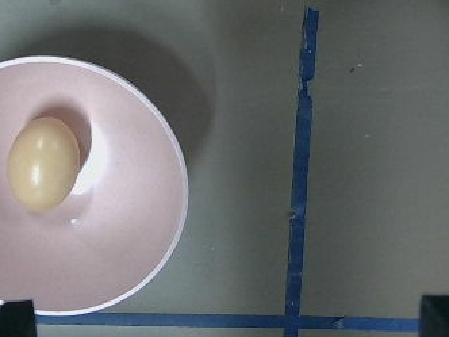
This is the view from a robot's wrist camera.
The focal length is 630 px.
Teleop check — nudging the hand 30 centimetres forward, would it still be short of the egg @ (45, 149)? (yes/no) No.
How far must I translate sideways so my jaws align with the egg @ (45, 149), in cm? left by 9.0
